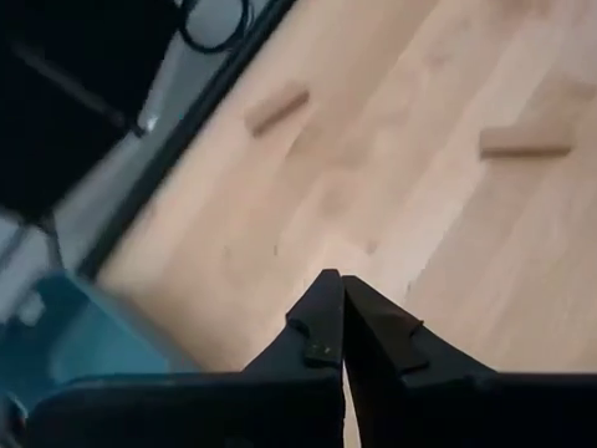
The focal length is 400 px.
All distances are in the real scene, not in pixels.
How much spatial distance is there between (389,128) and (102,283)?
36.3 cm

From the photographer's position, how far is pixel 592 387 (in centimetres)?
3.6

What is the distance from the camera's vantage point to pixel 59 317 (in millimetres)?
440

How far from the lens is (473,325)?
0.349 meters

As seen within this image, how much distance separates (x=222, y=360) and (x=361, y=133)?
27.4 cm

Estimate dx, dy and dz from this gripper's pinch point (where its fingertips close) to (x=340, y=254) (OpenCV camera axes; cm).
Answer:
(2.9, 1.0, 29.0)

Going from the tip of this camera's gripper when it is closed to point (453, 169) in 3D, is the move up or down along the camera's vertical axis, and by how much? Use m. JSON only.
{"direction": "up", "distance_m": 0.074}

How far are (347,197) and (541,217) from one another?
0.180 m

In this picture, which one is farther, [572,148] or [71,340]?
[71,340]

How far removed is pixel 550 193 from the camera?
0.364 meters

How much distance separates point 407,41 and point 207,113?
243mm

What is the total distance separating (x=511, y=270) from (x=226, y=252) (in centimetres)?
27.8

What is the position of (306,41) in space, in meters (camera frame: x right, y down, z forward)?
(0.010, -0.219, 0.485)

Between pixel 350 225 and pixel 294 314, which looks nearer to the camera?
pixel 294 314

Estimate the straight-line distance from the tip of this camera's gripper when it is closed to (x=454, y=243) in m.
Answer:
0.296

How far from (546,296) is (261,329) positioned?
0.260 meters

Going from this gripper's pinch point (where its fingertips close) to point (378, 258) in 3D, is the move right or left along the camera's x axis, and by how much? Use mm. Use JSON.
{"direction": "right", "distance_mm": 65}

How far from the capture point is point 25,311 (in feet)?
1.360

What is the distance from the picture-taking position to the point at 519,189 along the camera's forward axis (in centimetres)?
37.2

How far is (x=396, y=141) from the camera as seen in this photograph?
419mm

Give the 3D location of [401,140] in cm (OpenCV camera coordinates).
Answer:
(10.7, -8.7, 41.7)

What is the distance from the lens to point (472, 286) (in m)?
0.359

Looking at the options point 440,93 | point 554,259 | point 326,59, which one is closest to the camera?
point 554,259

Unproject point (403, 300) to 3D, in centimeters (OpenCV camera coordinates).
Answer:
(9.8, 7.1, 37.1)

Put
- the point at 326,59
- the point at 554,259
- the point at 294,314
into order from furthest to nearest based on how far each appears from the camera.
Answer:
the point at 326,59 → the point at 554,259 → the point at 294,314

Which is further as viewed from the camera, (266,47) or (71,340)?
(266,47)

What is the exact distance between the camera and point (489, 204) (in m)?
0.376
